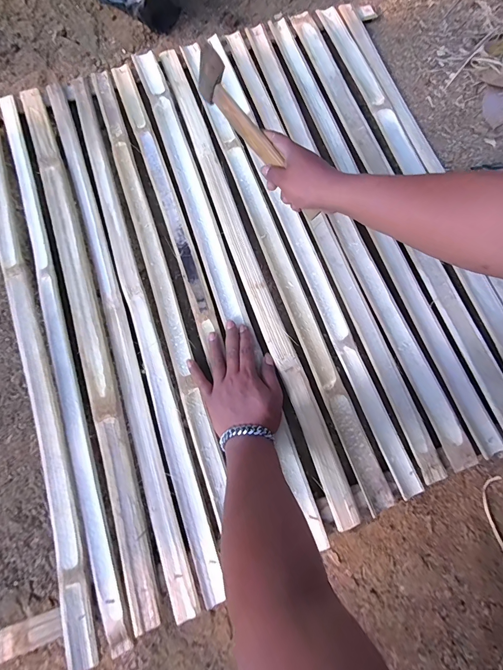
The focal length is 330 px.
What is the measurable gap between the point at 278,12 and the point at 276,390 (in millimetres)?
810

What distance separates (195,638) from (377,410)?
386mm

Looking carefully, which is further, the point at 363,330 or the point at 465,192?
the point at 363,330

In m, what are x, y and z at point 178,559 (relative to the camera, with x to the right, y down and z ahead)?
(-0.093, 0.278, 0.481)

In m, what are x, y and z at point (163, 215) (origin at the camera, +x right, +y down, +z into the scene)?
(-0.157, -0.222, 0.559)

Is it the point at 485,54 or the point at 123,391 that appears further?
the point at 485,54

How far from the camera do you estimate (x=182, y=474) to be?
496 millimetres

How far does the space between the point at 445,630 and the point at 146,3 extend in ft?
3.685

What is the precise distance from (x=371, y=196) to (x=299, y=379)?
0.280 meters

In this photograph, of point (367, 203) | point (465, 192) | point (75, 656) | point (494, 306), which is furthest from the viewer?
point (494, 306)

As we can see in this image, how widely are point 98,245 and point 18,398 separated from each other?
0.270 meters

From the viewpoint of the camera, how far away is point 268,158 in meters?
0.436

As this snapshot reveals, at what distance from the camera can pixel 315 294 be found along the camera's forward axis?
0.532 metres

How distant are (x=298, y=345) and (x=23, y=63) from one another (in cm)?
81.8

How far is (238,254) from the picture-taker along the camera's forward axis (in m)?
0.538

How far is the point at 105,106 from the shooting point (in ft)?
1.887

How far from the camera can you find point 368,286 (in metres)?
0.536

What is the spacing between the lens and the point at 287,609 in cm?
25.1

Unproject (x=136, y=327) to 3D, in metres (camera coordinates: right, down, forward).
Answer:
(-0.181, -0.021, 0.524)

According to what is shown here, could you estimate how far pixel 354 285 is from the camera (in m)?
0.534

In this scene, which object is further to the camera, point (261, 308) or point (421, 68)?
point (421, 68)

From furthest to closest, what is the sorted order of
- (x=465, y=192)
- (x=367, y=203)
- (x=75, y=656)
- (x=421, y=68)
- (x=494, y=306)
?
(x=421, y=68)
(x=494, y=306)
(x=75, y=656)
(x=367, y=203)
(x=465, y=192)

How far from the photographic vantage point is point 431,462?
1.644 ft
